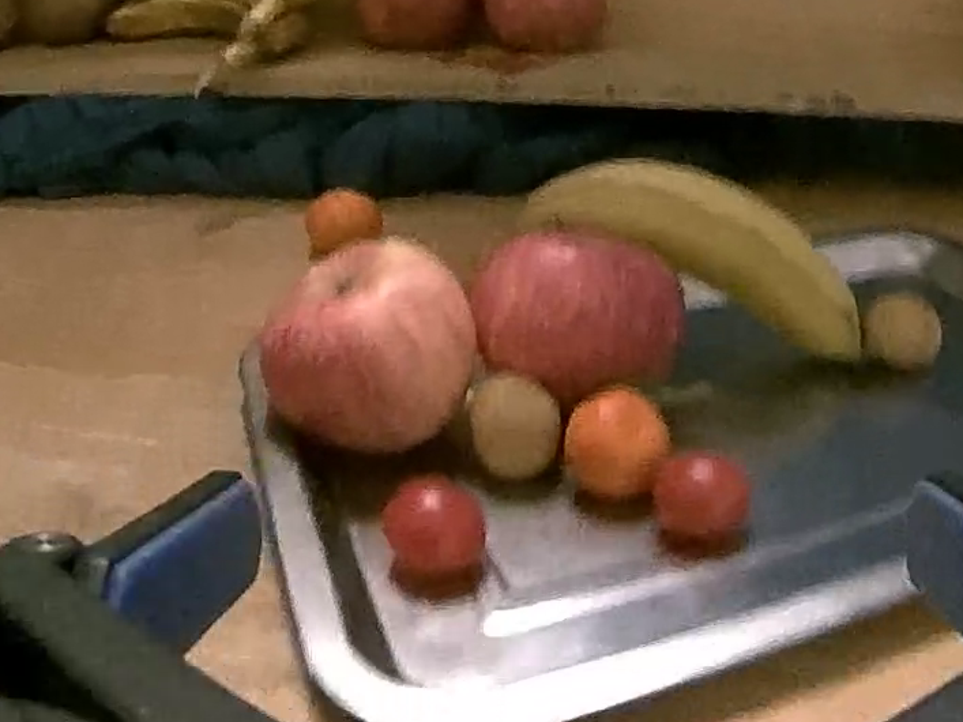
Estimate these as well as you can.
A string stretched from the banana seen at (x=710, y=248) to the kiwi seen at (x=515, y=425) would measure 9.6 centimeters.
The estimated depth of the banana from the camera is 33.4 centimeters.
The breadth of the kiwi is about 2.7 centimeters.
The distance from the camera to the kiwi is 27.9 centimeters.
